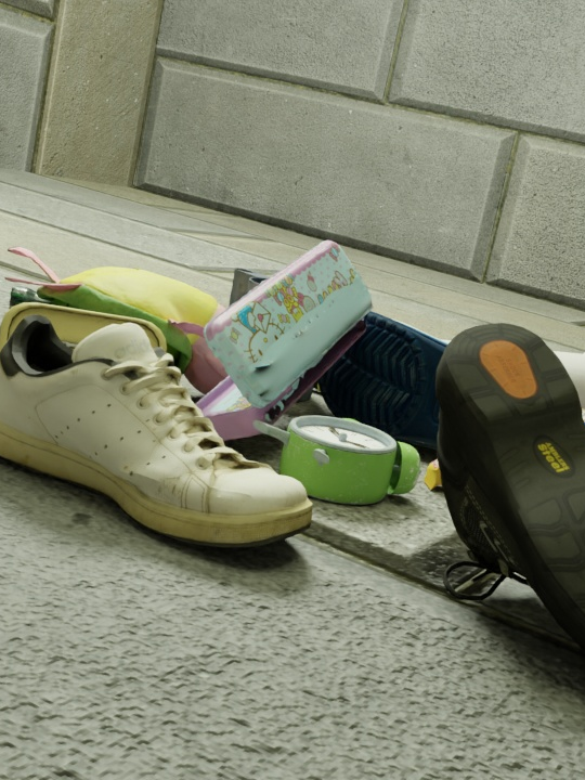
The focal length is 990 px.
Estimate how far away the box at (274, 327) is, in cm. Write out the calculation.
Edge pixels: (198, 402), (363, 281)
Real size ~ 16.4 cm
Size in pixels = sqrt((363 - 198)**2 + (402 - 281)**2) = 205 px
Depth = focal length * real size / size in pixels = 990 * 16.4 / 205 = 79.2 cm
